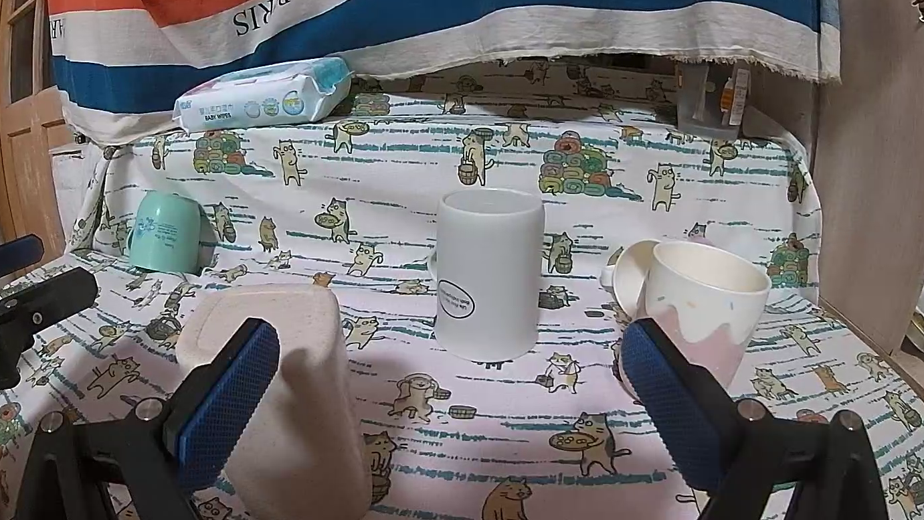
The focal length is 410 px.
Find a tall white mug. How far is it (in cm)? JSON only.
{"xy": [489, 280], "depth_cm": 26.6}
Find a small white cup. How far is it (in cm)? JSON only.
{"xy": [629, 280], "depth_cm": 36.8}
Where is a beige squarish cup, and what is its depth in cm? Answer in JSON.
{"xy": [292, 393], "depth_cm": 12.1}
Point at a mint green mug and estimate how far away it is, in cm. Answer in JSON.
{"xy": [168, 236], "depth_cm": 38.1}
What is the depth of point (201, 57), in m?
0.482
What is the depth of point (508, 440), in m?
0.205
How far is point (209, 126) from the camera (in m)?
0.419
